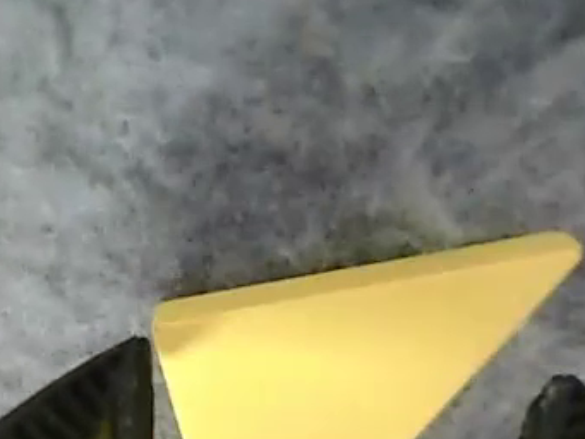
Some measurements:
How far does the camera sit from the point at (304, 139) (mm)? About 127 millimeters from the camera.
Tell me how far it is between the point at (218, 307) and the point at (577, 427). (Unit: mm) 54 millimeters or so.
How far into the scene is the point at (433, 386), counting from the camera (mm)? Depth: 134 millimeters.
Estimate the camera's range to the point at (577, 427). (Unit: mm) Roughly 108 millimeters from the viewpoint.
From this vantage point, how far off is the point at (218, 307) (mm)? Close to 124 millimeters.
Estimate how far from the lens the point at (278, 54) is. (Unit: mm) It's 122 millimeters away.
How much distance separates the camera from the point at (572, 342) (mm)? The depth is 142 millimeters.
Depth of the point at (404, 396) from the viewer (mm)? About 134 millimeters.
